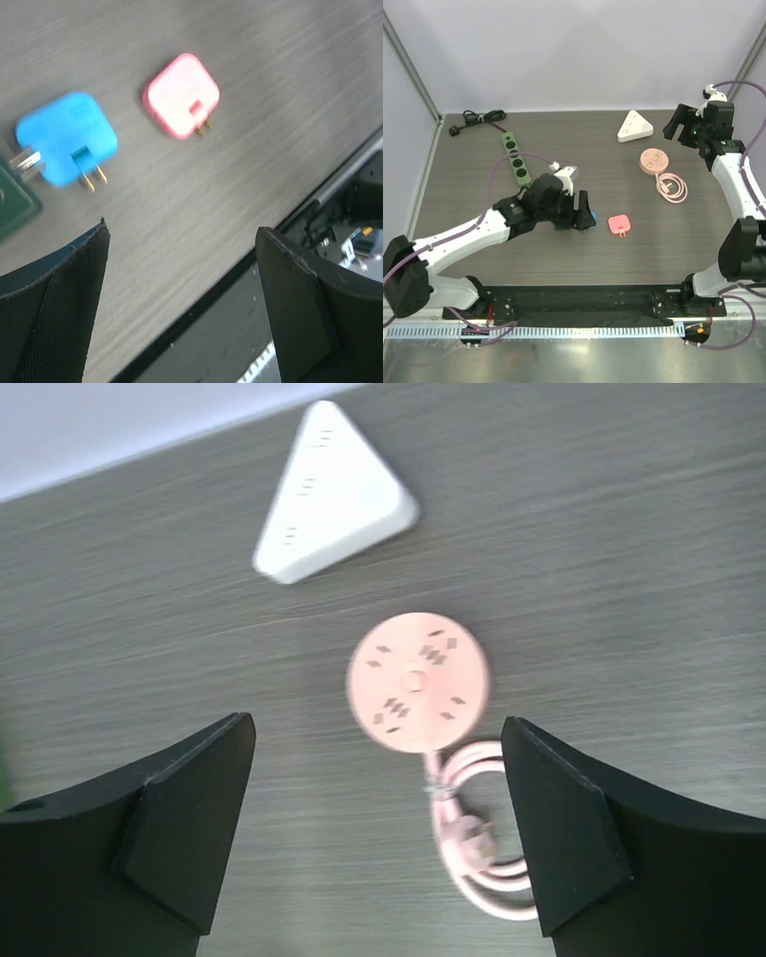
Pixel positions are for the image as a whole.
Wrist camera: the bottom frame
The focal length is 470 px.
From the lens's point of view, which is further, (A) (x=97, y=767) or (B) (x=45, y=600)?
(B) (x=45, y=600)

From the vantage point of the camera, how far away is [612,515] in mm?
331

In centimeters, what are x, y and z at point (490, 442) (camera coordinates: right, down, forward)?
(8.3, -17.8, 36.5)

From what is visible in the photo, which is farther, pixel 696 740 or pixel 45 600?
pixel 45 600

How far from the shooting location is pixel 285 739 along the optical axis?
0.388 meters

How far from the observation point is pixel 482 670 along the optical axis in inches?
12.56

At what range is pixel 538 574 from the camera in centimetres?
34.2

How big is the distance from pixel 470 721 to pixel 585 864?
228 mm

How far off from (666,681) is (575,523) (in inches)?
5.02

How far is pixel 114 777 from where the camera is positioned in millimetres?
91

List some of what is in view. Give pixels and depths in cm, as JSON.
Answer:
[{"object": "round pink socket", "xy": [418, 681], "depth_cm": 32.8}, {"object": "white triangular power strip", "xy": [333, 493], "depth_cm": 35.7}]

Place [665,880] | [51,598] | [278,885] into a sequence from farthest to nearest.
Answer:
[51,598]
[278,885]
[665,880]

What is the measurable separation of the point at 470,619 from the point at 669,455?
178 millimetres

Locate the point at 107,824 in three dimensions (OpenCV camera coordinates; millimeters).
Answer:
(-43, 24, 71)

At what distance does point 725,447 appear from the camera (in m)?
0.315

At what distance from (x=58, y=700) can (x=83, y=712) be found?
0.037 m

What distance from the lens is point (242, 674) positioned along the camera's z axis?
408 millimetres

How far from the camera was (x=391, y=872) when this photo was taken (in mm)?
349
